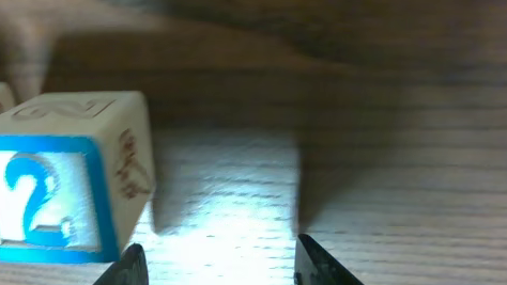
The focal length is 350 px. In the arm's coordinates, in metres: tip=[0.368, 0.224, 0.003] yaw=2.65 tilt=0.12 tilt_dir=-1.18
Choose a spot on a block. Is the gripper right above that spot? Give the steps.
Block: at (55, 161)
Spot straight below the gripper: (214, 244)
Error right in the picture ~ -0.027 m
Error up in the picture ~ 0.039 m
Picture right, in the arm's axes = (cos(yaw), sin(yaw)) = (cos(2.65), sin(2.65)) = (-0.882, 0.472)
Picture up, in the arm's axes = (-sin(yaw), cos(yaw)) = (-0.472, -0.882)
Move = error right * picture right + error up * picture up = -0.027 * (-0.882, 0.472) + 0.039 * (-0.472, -0.882) = (0.005, -0.047) m
Target = tip + move = (0.368, 0.224) + (0.005, -0.047) = (0.373, 0.177) m
Distance to move = sqrt(0.005**2 + (-0.047)**2) = 0.047 m
Lined up (within 0.02 m)? 0.047 >= 0.02, so no
